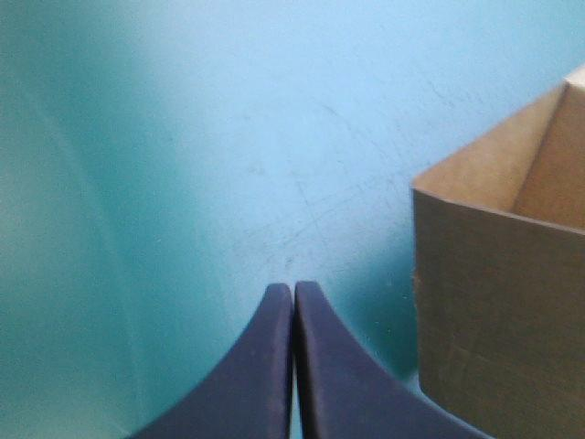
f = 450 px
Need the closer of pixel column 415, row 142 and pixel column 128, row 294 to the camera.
pixel column 128, row 294
